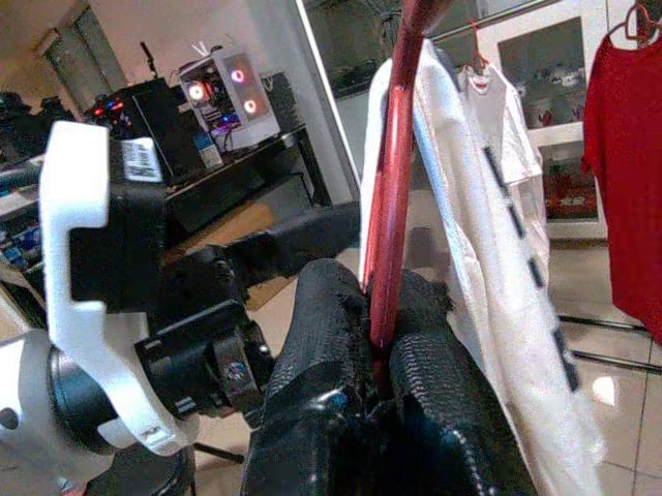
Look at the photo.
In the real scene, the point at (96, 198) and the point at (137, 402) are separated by 68 mm, point to point.
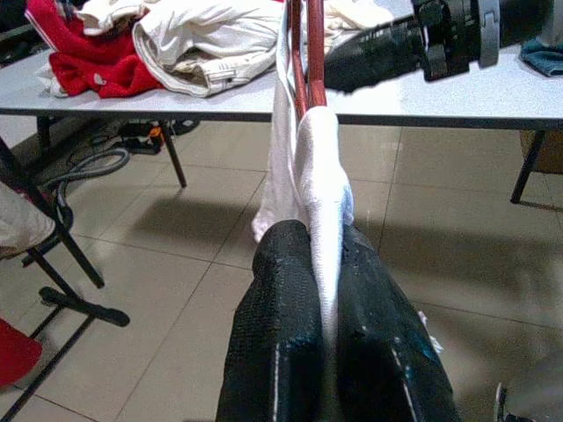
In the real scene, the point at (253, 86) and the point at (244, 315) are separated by 575 mm, point to point.
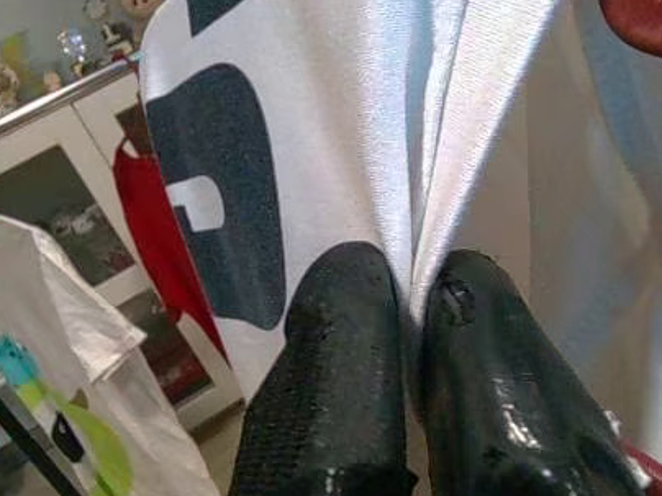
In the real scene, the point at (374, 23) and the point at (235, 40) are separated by 69 mm, point to point.
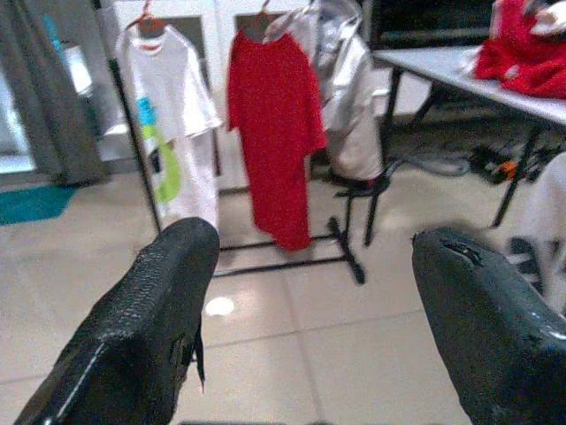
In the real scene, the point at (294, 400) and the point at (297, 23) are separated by 974 mm, point to point.
